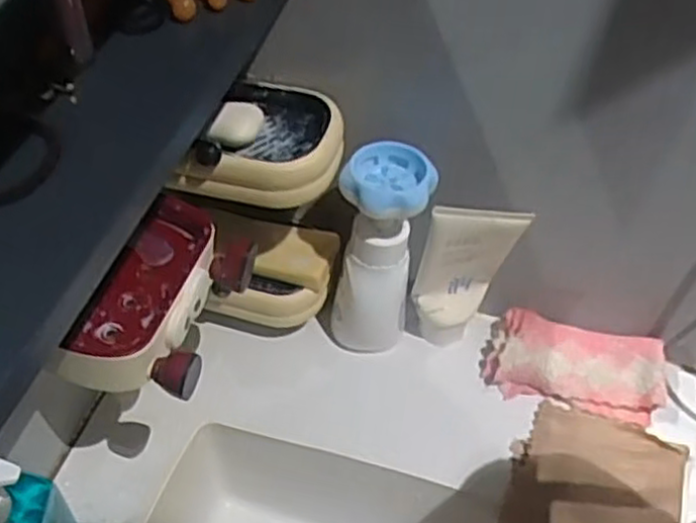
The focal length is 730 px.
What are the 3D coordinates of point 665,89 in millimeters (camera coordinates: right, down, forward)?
(208, -111, 530)

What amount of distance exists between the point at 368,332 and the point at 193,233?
7.94 inches

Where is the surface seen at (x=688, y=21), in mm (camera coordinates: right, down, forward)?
(217, -152, 524)

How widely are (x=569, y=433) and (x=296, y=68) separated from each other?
14.79 inches

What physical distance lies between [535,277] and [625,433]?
15.2 cm

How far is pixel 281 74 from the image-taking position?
23.29 inches

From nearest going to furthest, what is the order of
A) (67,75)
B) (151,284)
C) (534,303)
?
(67,75), (151,284), (534,303)

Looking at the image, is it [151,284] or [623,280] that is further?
[623,280]

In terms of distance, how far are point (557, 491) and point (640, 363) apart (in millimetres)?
145

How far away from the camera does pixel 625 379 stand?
0.665 metres

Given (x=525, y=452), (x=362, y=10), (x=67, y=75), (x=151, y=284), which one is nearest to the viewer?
(x=67, y=75)

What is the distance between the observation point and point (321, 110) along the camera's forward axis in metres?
0.583

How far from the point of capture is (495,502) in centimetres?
59.2

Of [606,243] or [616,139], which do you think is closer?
[616,139]

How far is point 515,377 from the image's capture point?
0.662m

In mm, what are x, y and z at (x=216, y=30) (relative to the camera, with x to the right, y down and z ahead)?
(-80, -137, 456)

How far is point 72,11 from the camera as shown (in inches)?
15.54

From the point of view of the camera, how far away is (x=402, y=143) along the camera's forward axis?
1.957 ft

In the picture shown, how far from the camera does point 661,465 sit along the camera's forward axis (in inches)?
23.97

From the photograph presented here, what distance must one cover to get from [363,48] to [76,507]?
416 millimetres

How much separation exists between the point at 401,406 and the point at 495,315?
0.446 feet

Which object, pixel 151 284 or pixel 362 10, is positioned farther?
pixel 362 10

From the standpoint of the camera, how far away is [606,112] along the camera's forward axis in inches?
21.69
